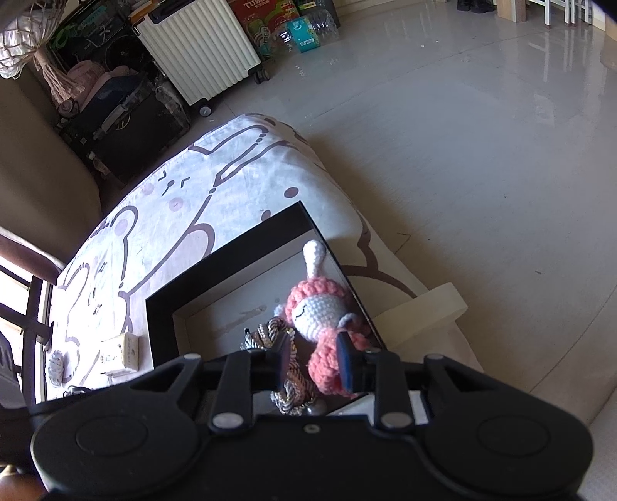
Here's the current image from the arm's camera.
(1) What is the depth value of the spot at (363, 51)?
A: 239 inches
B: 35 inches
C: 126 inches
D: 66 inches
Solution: B
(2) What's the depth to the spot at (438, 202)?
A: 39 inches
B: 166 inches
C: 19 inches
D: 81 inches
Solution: C
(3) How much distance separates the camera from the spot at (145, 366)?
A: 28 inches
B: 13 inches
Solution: B
